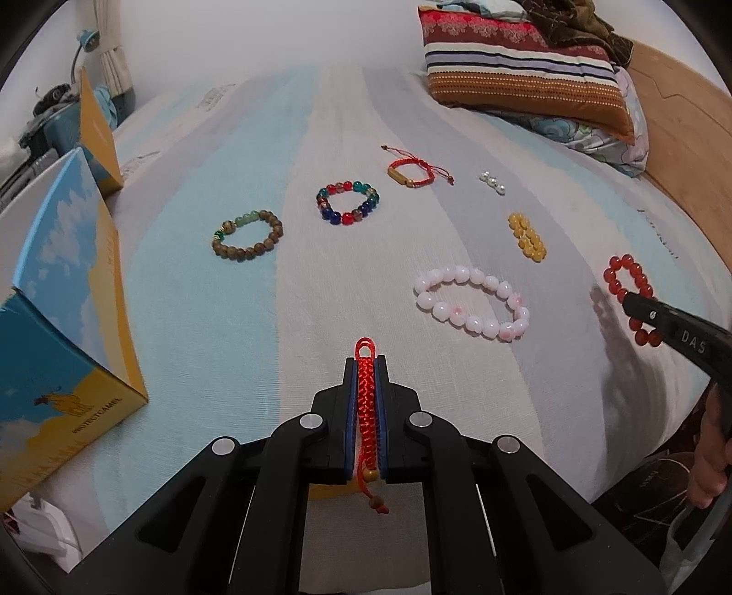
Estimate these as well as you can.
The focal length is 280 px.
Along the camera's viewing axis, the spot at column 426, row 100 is 64.8 centimetres out.
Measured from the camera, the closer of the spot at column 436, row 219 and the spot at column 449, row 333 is the spot at column 449, row 333.
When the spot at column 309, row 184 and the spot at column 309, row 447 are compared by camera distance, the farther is the spot at column 309, row 184.
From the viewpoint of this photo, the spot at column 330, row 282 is 18.9 centimetres away.
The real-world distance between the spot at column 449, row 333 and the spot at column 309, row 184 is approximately 20.2 centimetres.
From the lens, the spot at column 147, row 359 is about 14.5 centimetres away.
